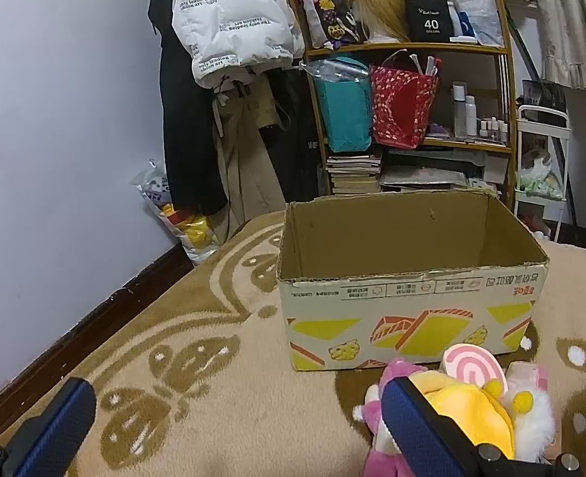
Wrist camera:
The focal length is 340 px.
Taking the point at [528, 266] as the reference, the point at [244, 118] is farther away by 88.4 centimetres.
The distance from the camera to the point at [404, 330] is 27.2 centimetres.
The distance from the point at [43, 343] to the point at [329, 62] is 134.7 centimetres.
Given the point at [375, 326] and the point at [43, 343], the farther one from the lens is the point at [43, 343].
